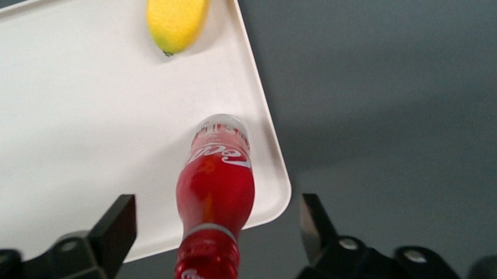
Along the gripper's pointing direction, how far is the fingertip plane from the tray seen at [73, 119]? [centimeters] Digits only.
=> 15.3
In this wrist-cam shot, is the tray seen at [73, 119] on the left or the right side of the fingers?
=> left
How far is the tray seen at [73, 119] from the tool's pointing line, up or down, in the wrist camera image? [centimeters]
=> up by 0.9
